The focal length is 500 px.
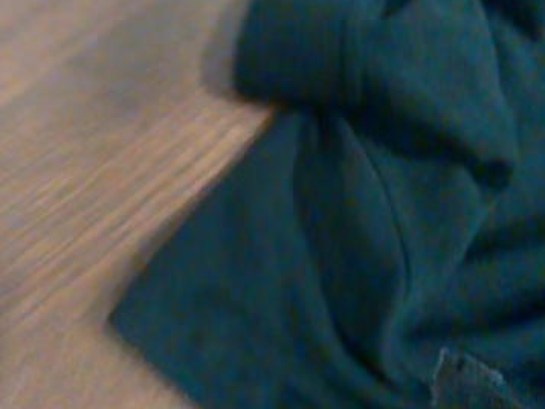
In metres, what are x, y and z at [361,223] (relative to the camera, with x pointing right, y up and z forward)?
(0.038, -0.008, 0.226)

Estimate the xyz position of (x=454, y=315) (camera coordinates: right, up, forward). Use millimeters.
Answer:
(77, -48, 229)

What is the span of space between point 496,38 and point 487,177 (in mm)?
86

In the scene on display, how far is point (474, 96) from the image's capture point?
0.238 m

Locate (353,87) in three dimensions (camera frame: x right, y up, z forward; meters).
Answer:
(0.035, 0.053, 0.230)

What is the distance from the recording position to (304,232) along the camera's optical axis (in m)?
0.230

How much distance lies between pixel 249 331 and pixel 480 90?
151mm

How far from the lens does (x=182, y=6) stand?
27.0cm

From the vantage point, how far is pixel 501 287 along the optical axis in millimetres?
233

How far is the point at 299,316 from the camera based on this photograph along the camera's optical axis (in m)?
0.219

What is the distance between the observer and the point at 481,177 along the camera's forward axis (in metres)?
0.240

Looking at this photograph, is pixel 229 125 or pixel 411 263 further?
pixel 229 125

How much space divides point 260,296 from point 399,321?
5.8 cm

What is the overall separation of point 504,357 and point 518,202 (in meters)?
0.072

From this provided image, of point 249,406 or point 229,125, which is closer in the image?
point 249,406

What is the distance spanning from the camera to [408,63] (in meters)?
0.233

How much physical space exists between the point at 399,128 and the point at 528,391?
168 mm

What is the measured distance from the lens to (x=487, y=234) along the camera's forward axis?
242 mm

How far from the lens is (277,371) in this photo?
0.697 ft

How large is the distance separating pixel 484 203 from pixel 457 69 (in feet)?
0.205
